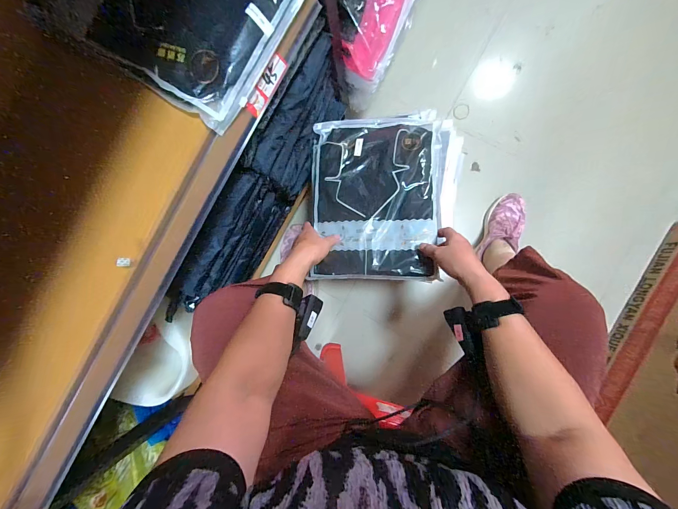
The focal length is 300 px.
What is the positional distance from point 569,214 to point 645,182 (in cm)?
18.6

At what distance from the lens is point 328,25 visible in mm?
469

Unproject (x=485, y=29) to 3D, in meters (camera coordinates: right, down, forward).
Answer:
(0.429, -0.658, 0.868)

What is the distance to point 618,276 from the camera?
0.847 metres

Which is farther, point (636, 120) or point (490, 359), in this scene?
point (636, 120)

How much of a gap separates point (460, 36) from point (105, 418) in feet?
4.461

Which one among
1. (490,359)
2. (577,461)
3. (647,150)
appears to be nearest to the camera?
(577,461)

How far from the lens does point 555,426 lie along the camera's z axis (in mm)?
310

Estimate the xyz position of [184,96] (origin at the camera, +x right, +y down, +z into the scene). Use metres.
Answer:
(-0.197, -0.202, 0.379)

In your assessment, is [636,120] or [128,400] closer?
[128,400]

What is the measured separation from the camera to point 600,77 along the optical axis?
871mm

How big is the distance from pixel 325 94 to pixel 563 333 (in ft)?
1.946

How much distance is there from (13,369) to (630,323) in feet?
4.183

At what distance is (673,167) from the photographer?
2.693 ft

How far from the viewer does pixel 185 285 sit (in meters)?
0.535

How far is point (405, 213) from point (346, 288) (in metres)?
0.374

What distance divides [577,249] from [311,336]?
2.887ft

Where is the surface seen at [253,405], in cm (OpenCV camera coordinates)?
(-9.4, 16.7, 32.7)

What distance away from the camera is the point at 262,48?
38.3 centimetres

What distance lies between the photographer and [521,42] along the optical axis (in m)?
0.876

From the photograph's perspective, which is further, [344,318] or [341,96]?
[344,318]

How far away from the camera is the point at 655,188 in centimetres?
83.6

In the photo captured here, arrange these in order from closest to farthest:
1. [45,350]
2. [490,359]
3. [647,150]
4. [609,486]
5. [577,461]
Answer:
1. [609,486]
2. [577,461]
3. [490,359]
4. [45,350]
5. [647,150]
